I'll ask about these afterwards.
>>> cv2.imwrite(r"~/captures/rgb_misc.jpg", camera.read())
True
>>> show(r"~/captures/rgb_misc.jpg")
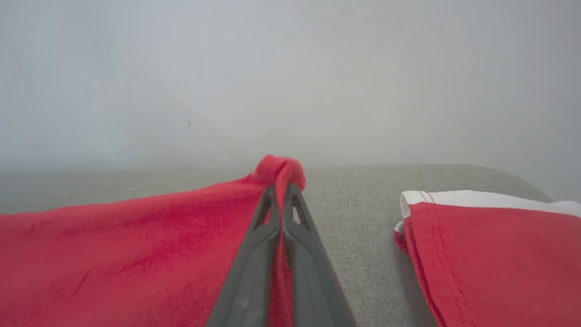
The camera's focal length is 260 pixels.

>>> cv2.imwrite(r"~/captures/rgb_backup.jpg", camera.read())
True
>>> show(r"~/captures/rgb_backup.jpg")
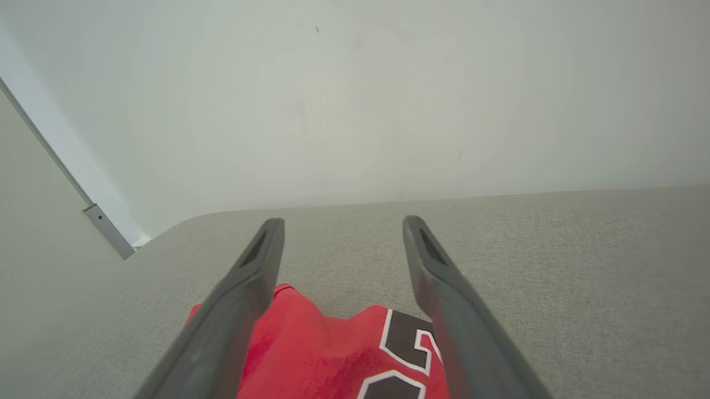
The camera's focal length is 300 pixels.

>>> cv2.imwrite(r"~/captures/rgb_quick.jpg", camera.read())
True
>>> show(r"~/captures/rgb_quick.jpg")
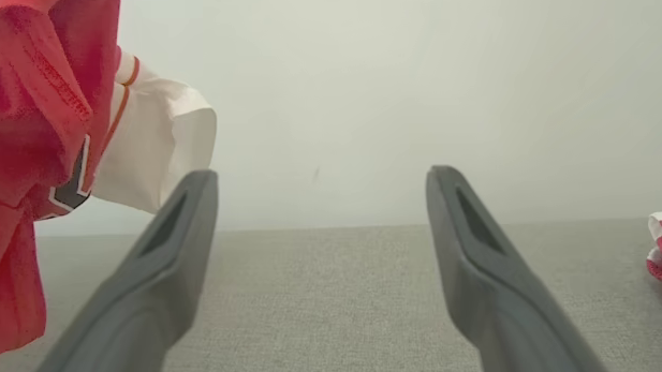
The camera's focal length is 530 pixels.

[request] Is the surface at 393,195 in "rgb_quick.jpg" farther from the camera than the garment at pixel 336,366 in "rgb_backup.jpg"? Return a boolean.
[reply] True
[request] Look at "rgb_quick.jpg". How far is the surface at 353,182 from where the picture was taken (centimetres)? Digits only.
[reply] 66.1
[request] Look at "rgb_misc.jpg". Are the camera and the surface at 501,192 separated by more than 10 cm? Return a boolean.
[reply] True
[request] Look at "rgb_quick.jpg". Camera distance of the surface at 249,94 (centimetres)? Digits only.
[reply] 64.0
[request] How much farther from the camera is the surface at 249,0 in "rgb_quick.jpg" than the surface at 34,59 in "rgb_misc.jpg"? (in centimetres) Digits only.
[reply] 18.7
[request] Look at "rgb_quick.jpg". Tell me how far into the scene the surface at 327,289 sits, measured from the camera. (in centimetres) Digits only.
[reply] 40.2
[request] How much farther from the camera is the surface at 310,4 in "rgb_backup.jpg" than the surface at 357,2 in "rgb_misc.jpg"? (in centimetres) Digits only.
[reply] 14.7
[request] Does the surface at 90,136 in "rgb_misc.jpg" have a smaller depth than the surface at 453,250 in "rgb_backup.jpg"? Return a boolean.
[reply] False
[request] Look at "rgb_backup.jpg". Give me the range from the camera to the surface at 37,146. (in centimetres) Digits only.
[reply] 93.5
